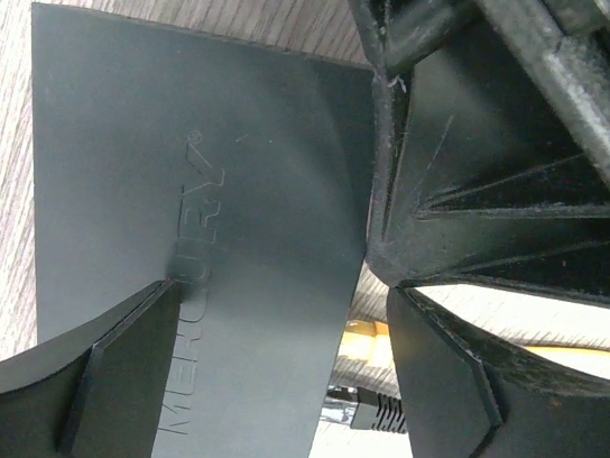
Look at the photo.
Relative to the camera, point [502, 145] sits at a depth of 9.0 cm.
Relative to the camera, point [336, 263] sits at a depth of 14.2 cm.
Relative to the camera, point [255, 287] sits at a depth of 14.7 cm.
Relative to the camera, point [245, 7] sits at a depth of 14.1 cm.
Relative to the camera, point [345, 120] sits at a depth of 12.7 cm.
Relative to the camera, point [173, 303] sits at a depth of 13.9 cm.
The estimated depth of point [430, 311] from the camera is 11.4 cm.
